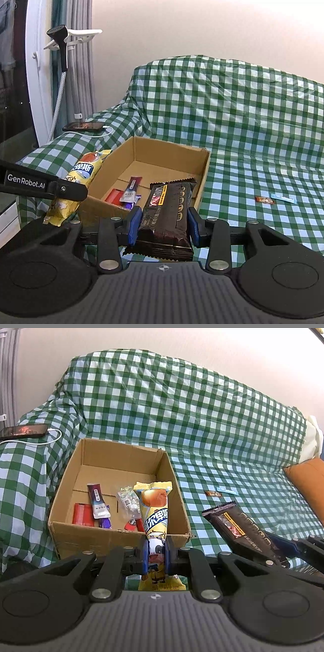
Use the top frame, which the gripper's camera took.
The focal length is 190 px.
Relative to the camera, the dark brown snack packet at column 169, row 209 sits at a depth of 13.3 centimetres.
